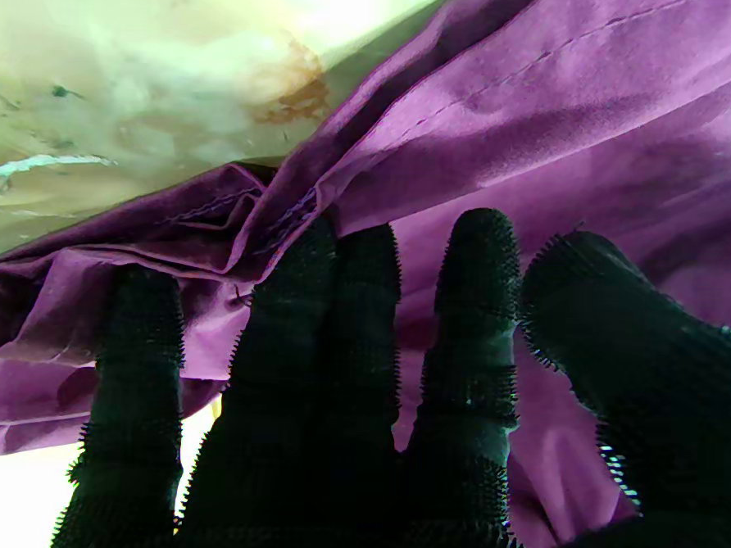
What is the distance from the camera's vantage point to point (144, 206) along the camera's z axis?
86 mm

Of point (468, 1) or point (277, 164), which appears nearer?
point (468, 1)

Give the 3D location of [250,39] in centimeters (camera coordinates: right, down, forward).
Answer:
(-1.7, -3.4, 6.4)

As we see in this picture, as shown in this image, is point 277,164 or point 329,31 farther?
point 277,164

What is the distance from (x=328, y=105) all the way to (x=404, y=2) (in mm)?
21

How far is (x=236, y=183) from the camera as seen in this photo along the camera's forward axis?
0.284ft

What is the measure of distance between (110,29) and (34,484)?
20.25 inches

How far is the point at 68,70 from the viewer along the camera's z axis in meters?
0.057

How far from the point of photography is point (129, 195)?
0.086m

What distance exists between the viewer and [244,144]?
0.084 metres

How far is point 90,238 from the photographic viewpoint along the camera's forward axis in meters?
0.087

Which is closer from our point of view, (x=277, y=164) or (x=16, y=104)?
(x=16, y=104)

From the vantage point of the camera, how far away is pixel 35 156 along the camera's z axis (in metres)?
0.069

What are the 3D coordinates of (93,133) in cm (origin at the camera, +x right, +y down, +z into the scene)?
(-4.5, -2.3, 6.9)

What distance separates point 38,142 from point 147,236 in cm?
2.7

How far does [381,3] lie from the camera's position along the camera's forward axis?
6.6cm

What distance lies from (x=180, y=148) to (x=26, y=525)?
496 mm
